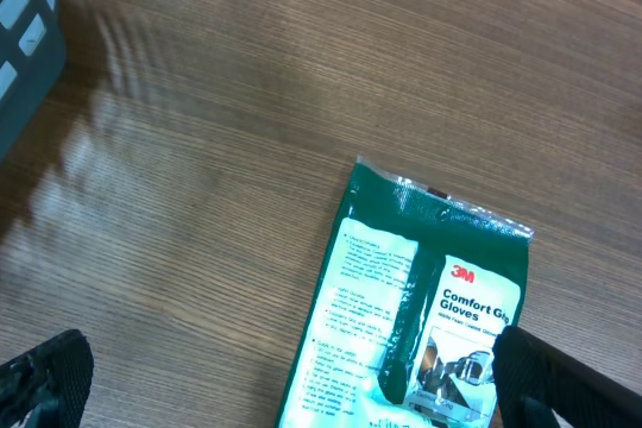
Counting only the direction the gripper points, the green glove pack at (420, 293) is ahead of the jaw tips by 0.124 meters.
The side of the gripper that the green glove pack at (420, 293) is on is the right.
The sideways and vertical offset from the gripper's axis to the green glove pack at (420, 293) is 0.080 meters right and 0.078 meters down.
